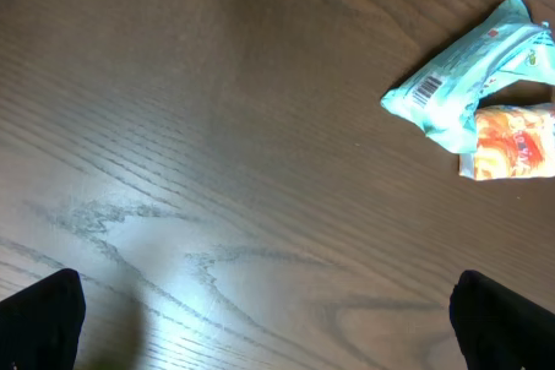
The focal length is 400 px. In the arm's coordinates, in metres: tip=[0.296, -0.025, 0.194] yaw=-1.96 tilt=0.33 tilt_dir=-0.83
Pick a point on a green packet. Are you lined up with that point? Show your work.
Green packet: pixel (506, 53)
Going straight down, the gripper lands at: (224, 154)
Error right in the image ≈ 0.183 m
Error up in the image ≈ 0.074 m
Image right, in the arm's axes = (cos(yaw), sin(yaw)) = (cos(-1.96), sin(-1.96)) = (-0.379, -0.925)
Image up, in the arm's axes = (-sin(yaw), cos(yaw)) = (0.925, -0.379)
Move = error right × image right + error up × image up = 0.183 × (-0.379, -0.925) + 0.074 × (0.925, -0.379) = (-0.001, -0.197) m
Goal = tip + move = (0.296, -0.025) + (-0.001, -0.197) = (0.295, -0.222) m
Distance to move = √((-0.001)² + (-0.197)²) = 0.197 m
Lined up (within 0.02 m)? 0.197 ≥ 0.02, so no
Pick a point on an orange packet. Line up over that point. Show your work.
Orange packet: pixel (523, 139)
Going straight down, the gripper lands at: (224, 154)
Error right in the image ≈ 0.216 m
Error up in the image ≈ 0.014 m
Image right, in the arm's axes = (cos(yaw), sin(yaw)) = (cos(-1.96), sin(-1.96)) = (-0.379, -0.925)
Image up, in the arm's axes = (-sin(yaw), cos(yaw)) = (0.925, -0.379)
Move = error right × image right + error up × image up = 0.216 × (-0.379, -0.925) + 0.014 × (0.925, -0.379) = (-0.069, -0.205) m
Goal = tip + move = (0.296, -0.025) + (-0.069, -0.205) = (0.227, -0.230) m
Distance to move = √((-0.069)² + (-0.205)²) = 0.216 m
Lined up already (within 0.02 m)? 0.216 ≥ 0.02, so no
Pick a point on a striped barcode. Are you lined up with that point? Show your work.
Striped barcode: pixel (430, 83)
Going straight down, the gripper lands at: (224, 154)
Error right in the image ≈ 0.142 m
Error up in the image ≈ 0.053 m
Image right, in the arm's axes = (cos(yaw), sin(yaw)) = (cos(-1.96), sin(-1.96)) = (-0.379, -0.925)
Image up, in the arm's axes = (-sin(yaw), cos(yaw)) = (0.925, -0.379)
Move = error right × image right + error up × image up = 0.142 × (-0.379, -0.925) + 0.053 × (0.925, -0.379) = (-0.005, -0.151) m
Goal = tip + move = (0.296, -0.025) + (-0.005, -0.151) = (0.291, -0.176) m
Distance to move = √((-0.005)² + (-0.151)²) = 0.151 m
Lined up (within 0.02 m)? 0.151 ≥ 0.02, so no
